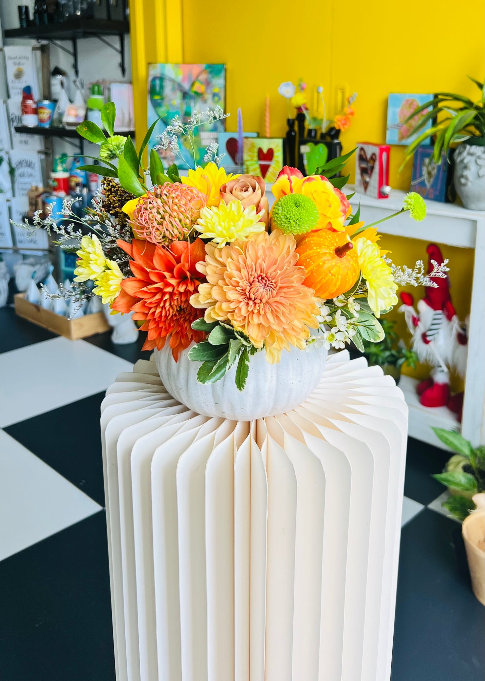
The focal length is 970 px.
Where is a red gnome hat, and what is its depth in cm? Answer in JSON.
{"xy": [441, 284], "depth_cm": 190.9}
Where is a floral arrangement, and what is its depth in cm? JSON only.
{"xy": [228, 254], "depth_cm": 109.6}
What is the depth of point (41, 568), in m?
1.612
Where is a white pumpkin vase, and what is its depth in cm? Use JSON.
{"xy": [257, 389], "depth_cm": 114.2}
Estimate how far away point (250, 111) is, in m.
2.280
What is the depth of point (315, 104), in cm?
211.5
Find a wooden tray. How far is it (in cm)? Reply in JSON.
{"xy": [60, 321], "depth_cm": 248.3}
